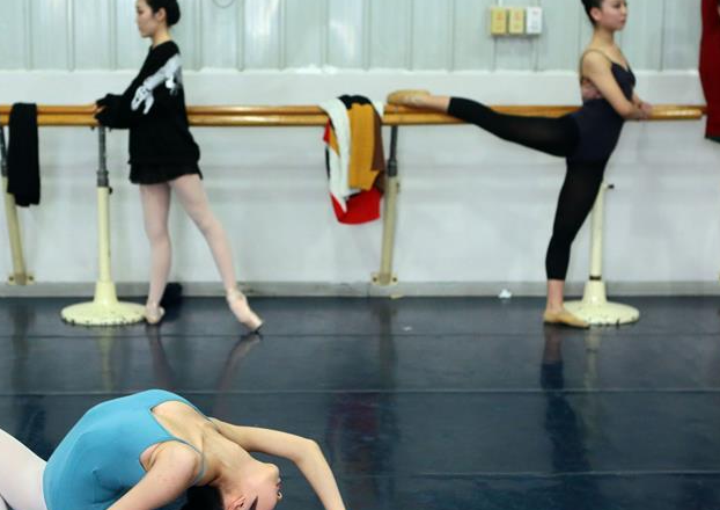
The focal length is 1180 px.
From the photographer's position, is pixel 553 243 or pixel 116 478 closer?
pixel 116 478

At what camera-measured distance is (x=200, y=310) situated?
5.81m

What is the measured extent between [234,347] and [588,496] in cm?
211

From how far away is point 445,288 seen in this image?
6.26 meters

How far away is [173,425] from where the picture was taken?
2503mm

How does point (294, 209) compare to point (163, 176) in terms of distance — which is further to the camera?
point (294, 209)

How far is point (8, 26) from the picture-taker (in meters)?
5.96

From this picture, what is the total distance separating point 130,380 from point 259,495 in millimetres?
2136

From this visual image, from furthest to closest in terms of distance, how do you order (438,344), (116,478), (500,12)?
1. (500,12)
2. (438,344)
3. (116,478)

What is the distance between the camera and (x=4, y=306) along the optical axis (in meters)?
5.83

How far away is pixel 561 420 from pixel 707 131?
2.31m

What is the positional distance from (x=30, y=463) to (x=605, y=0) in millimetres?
3553

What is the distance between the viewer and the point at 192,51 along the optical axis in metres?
6.02

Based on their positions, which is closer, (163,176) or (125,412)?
(125,412)

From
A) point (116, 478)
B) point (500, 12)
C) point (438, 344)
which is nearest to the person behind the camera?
point (116, 478)

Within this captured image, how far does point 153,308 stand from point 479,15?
88.7 inches

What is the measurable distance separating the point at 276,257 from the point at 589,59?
1.93 m

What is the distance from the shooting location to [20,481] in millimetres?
2655

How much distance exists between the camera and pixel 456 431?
3.85 m

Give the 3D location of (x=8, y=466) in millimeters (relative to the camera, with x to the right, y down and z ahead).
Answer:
(-805, 484, 2666)

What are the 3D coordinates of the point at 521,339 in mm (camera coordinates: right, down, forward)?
(715, 372, 5230)

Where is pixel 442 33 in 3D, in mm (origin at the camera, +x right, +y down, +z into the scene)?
(425, -1140, 6103)

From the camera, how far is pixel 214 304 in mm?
5961
